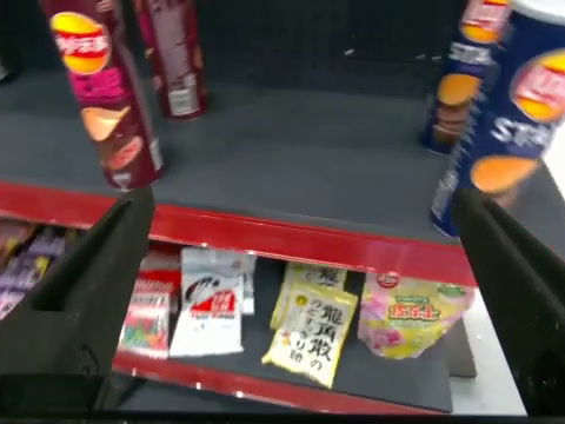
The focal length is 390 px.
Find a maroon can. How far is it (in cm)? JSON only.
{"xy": [85, 19], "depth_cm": 29.6}
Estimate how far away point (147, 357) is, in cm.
72.5
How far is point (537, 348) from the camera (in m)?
0.084
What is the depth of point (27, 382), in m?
0.063
